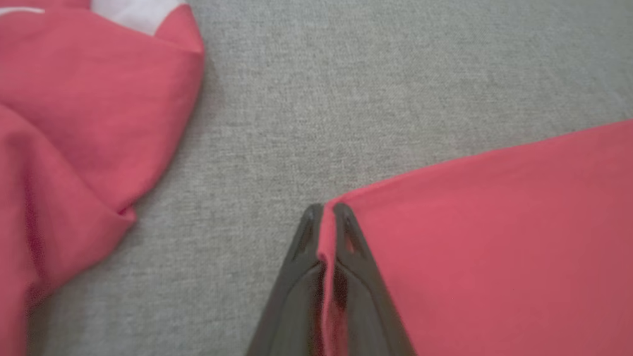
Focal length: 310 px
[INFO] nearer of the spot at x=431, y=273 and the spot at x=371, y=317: The spot at x=371, y=317.
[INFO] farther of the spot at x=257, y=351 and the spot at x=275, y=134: The spot at x=275, y=134.
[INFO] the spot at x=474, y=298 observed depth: 93mm.
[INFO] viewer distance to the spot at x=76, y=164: 88mm.
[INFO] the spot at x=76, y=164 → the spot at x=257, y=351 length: 74mm.
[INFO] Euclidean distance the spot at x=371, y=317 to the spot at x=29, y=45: 130mm.
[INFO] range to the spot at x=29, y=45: 98mm.
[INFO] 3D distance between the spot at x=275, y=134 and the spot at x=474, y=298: 85mm.
